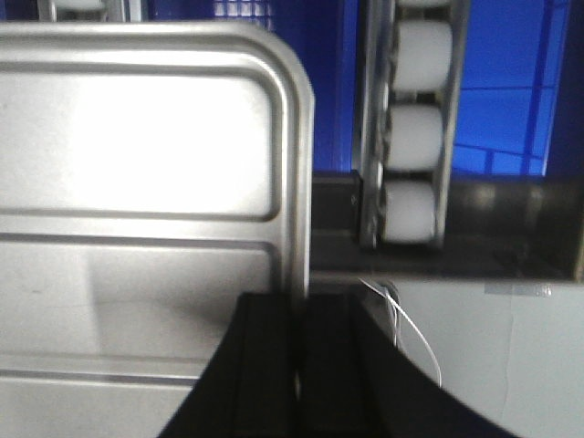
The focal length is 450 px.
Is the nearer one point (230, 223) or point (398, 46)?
point (230, 223)

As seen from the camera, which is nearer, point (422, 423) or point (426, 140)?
point (422, 423)

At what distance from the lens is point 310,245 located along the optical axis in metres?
0.250

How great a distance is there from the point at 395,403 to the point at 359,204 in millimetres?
180

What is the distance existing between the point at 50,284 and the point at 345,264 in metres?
0.148

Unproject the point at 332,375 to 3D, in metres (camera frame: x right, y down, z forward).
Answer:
(0.008, 0.031, 0.082)

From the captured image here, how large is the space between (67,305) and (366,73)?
0.175 meters

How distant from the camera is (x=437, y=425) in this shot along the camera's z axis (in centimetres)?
6.4

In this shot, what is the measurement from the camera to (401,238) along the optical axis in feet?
0.769

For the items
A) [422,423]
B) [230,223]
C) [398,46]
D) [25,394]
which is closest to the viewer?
[422,423]

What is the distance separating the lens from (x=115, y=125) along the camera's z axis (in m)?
0.114

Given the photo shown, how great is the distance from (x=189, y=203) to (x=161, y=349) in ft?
0.143

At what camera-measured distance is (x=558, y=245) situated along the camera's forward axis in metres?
0.237

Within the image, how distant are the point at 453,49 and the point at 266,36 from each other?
5.11 inches

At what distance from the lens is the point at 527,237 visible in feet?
0.842

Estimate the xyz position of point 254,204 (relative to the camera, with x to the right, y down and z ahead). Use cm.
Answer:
(-0.9, 0.0, 11.2)

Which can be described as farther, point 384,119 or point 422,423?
point 384,119

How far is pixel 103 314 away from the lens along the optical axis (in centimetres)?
12.3

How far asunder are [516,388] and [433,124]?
3.353ft

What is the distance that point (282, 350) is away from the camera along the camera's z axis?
87mm

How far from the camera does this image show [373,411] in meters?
0.070

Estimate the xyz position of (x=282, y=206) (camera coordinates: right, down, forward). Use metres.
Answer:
(-0.002, 0.001, 0.114)

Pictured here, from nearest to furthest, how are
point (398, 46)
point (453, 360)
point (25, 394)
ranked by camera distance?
point (25, 394) → point (398, 46) → point (453, 360)
